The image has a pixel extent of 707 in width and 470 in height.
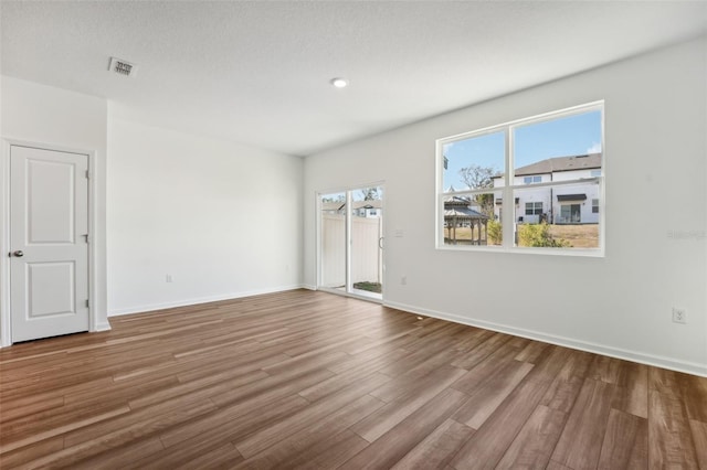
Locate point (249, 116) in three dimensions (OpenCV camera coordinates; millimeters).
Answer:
(-1459, -1659, 4188)

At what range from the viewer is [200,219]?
5121mm

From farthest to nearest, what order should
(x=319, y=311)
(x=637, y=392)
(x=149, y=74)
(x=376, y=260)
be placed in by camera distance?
(x=376, y=260)
(x=319, y=311)
(x=149, y=74)
(x=637, y=392)

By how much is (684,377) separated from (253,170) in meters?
6.19

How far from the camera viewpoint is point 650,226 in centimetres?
272

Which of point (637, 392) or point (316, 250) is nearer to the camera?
point (637, 392)

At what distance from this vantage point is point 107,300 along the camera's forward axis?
13.4 feet

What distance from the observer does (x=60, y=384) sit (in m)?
2.36

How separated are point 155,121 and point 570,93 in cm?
534

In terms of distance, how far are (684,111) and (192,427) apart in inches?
178

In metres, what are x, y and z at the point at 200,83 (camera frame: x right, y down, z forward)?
(-1.67, -1.66, 3.27)

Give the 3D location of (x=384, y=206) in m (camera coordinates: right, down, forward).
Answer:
(0.51, -0.46, 4.89)

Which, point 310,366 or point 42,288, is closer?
point 310,366

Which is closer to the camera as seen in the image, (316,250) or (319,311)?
(319,311)

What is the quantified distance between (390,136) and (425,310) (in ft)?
9.09

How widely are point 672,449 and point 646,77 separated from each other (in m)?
2.99

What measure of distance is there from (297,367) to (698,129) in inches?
157

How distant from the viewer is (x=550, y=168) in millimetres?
3352

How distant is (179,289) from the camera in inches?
192

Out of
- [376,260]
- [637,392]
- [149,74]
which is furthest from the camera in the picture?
[376,260]

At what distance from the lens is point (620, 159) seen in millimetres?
2875

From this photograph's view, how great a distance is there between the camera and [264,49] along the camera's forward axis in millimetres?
2650

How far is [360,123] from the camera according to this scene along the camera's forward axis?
4.48 m
